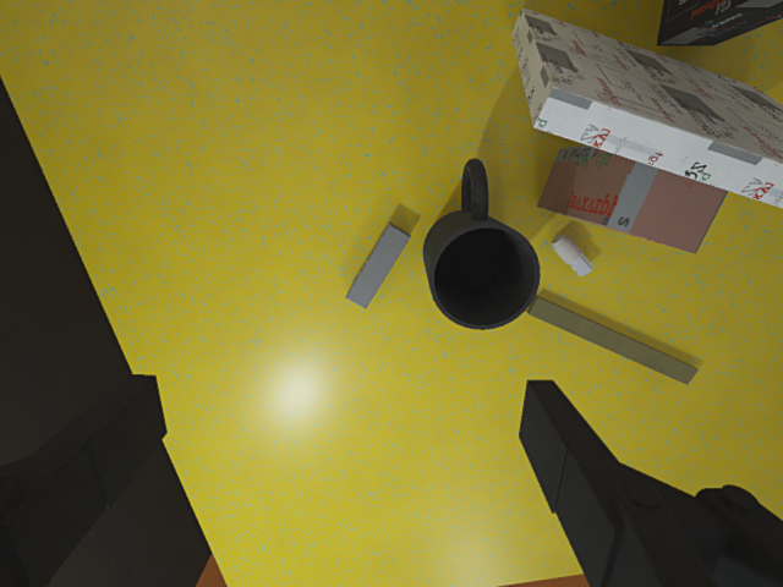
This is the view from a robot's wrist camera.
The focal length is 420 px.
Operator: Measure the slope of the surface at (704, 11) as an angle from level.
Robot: Around 90 deg
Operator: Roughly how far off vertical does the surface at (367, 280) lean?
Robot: Around 90 deg
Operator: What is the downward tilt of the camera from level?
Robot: Around 73 deg
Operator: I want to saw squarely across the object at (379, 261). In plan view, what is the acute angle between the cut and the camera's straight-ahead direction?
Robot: Around 59 deg
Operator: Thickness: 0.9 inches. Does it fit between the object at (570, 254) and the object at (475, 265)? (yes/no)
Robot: Yes
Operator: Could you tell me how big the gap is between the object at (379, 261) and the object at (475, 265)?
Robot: Around 0.5 inches
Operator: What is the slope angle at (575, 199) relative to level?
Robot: Around 90 deg
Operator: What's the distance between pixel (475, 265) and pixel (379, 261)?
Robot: Around 3.0 inches
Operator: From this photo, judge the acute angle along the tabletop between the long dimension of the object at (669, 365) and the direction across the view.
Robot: Around 24 deg
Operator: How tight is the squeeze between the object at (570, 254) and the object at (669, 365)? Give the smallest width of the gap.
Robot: Around 1.1 inches
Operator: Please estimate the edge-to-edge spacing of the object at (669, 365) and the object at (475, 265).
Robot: Around 1.4 inches
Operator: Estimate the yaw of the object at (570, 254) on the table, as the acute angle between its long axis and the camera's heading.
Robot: Around 50 deg
